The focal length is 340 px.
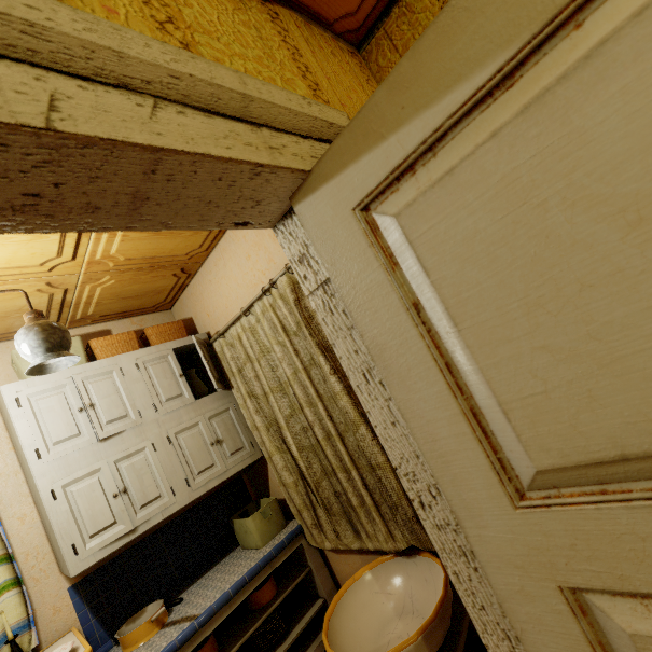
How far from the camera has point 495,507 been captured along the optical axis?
2.26ft

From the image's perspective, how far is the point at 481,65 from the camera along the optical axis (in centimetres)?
54

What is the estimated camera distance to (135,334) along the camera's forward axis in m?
2.65

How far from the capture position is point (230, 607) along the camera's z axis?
6.77 ft

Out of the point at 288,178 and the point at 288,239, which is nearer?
the point at 288,178

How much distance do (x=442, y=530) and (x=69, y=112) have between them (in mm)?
1062

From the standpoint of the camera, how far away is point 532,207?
1.76 ft

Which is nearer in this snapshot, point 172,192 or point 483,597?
point 172,192

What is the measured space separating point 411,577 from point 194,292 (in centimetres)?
256

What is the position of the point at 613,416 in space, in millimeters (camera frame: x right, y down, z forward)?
(448, 141, 528)

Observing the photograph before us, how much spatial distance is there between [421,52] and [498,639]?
4.06ft

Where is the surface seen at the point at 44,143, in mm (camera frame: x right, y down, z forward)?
(-367, -238, 458)

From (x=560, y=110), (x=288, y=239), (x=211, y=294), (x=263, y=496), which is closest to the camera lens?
(x=560, y=110)

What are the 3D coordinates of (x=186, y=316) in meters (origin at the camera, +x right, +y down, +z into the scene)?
(-1.25, -0.09, 3.14)

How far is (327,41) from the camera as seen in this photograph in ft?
4.42

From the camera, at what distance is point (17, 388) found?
201cm

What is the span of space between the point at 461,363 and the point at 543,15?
548 mm

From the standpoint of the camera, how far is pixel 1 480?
215cm

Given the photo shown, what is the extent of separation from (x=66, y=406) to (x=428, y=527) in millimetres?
2215

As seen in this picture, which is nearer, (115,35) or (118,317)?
(115,35)

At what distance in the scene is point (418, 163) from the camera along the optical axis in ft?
2.16

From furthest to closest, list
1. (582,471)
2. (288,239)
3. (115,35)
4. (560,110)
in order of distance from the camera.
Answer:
(288,239) > (582,471) > (115,35) > (560,110)

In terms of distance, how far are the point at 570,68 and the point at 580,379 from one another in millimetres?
453
